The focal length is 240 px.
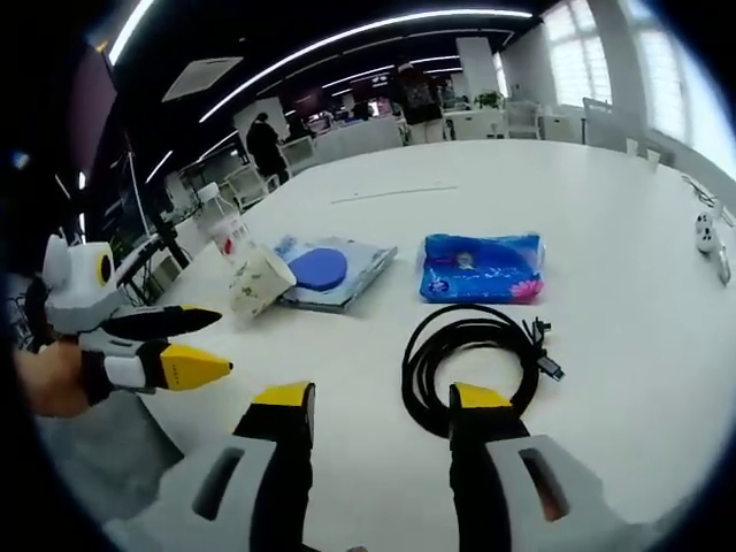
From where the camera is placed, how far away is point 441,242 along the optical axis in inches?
9.77

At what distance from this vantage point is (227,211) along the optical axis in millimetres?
307

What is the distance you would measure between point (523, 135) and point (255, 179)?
3.382 metres

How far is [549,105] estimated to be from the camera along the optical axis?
2.350 meters

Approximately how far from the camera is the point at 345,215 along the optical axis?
477 millimetres

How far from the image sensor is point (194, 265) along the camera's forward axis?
0.558 meters

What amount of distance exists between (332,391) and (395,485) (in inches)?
3.82

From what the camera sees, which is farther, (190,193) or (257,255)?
(190,193)

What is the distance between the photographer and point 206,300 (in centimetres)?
37.4

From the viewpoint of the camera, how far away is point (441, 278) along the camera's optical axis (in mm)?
252

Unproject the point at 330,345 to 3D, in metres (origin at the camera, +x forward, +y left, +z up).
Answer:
(0.232, 0.048, -0.065)

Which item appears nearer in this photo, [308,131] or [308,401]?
[308,401]

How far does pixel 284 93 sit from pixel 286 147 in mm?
2897

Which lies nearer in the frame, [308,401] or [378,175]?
[308,401]

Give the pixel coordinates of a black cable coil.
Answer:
[472, 351]

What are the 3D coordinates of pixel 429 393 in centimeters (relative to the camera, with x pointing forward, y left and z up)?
(15.9, -3.7, -8.2)

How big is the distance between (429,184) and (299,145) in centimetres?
274.6

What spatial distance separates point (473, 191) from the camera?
0.427 m
